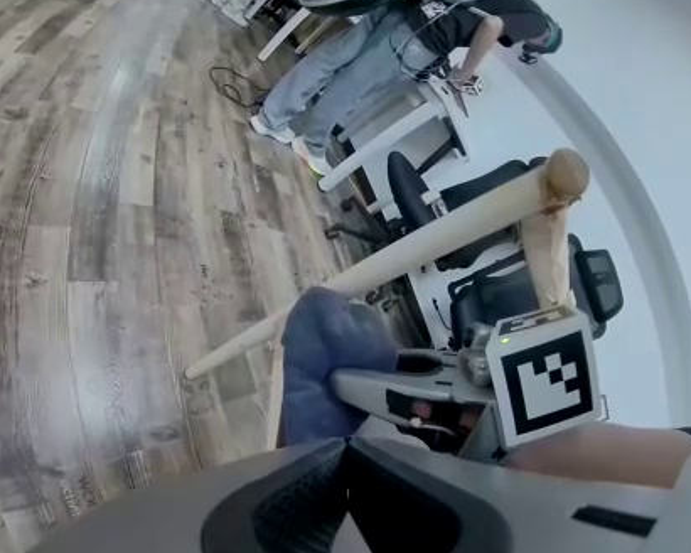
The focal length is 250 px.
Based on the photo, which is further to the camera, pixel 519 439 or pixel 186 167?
pixel 186 167

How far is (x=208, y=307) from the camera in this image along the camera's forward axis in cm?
59.7

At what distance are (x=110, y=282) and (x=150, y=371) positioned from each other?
0.695 ft

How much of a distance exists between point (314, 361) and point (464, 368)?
0.12 meters

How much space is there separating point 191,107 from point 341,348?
116.7 centimetres

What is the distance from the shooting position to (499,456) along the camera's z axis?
120mm

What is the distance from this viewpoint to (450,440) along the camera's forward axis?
147mm

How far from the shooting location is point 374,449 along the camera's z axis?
0.09m

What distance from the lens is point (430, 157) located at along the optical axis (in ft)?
4.13

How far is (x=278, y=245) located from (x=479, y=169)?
4.091 ft

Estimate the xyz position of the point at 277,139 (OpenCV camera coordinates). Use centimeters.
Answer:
(-34.2, -71.0, 124.3)

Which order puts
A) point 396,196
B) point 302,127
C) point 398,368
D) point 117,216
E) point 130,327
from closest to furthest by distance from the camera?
point 398,368 → point 130,327 → point 117,216 → point 396,196 → point 302,127

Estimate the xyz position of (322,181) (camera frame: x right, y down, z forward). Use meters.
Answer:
(-0.121, -0.514, 1.361)

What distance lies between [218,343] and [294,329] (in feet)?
1.52

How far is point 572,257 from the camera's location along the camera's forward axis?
0.98 meters

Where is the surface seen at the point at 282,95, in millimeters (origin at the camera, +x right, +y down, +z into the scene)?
(-275, -819, 1038)

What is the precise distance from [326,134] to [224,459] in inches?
55.00

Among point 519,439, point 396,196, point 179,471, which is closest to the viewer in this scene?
point 519,439

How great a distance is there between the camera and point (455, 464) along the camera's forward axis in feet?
0.23

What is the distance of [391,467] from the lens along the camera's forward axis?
70 millimetres

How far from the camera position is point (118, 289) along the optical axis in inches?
17.41

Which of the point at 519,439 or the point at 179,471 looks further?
the point at 179,471

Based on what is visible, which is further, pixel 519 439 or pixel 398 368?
pixel 398 368
